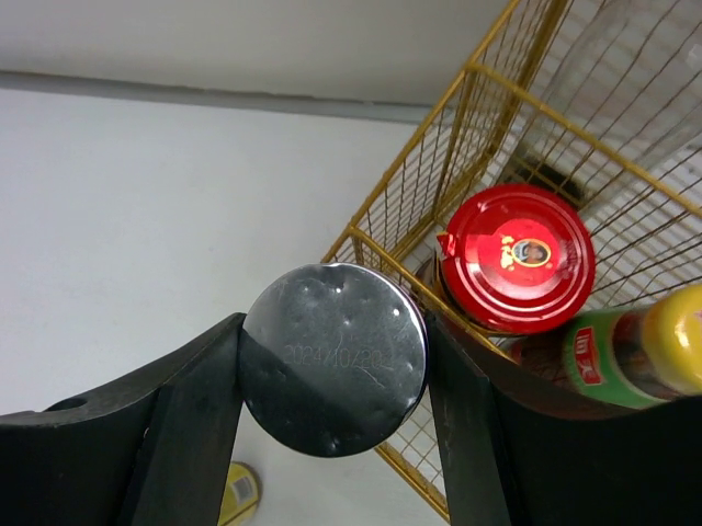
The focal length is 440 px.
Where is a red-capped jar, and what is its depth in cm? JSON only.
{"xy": [516, 258], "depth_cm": 18.0}
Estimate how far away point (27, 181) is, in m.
0.408
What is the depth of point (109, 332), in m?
0.362
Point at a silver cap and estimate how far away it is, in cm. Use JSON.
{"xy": [331, 357], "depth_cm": 12.3}
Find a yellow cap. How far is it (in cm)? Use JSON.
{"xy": [682, 338], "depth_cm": 12.0}
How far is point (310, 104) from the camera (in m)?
0.418
